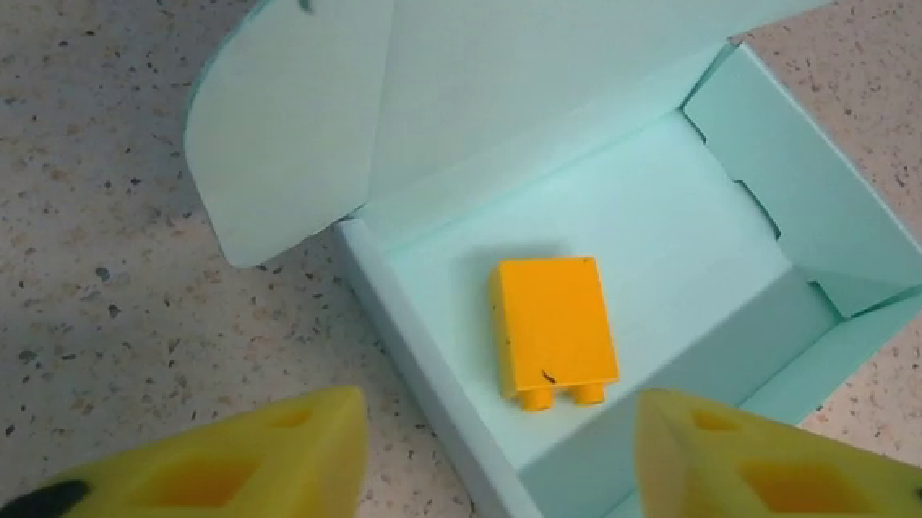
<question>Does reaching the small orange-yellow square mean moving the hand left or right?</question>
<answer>Right</answer>
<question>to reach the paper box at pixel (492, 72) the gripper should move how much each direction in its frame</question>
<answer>2 millimeters to the left; 34 millimeters up; 63 millimeters forward</answer>
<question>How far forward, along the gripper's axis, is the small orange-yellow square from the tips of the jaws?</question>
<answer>About 84 millimeters</answer>
